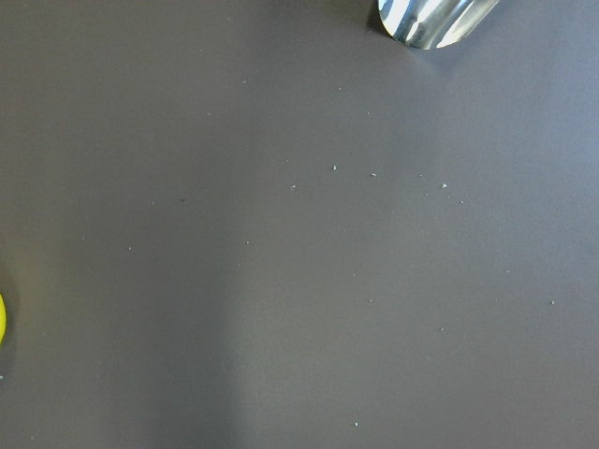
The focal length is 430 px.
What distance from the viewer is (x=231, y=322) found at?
0.315 m

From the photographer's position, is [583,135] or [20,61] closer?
[20,61]

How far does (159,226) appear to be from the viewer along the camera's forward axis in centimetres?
30.7

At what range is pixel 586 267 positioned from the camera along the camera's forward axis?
326mm

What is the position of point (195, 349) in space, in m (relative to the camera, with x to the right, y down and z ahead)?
(-0.077, 0.092, 0.316)

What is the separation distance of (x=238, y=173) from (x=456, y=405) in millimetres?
240

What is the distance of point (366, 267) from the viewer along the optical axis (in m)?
0.317

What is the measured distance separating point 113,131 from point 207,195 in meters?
0.077

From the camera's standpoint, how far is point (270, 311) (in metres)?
0.316

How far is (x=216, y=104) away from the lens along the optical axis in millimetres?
302

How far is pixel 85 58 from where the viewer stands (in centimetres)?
29.5

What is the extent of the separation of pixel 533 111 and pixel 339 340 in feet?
0.719

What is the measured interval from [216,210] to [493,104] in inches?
8.41

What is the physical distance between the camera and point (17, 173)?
29.9cm

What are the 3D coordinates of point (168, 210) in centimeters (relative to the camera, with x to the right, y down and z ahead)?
(-9.3, -0.9, 30.7)

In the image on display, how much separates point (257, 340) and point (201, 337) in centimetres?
4.1

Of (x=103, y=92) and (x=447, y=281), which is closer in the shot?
(x=103, y=92)

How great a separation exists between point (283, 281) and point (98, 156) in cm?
15.6

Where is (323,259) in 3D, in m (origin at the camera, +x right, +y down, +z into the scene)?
(0.017, 0.027, 0.315)

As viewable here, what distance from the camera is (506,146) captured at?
1.034 feet
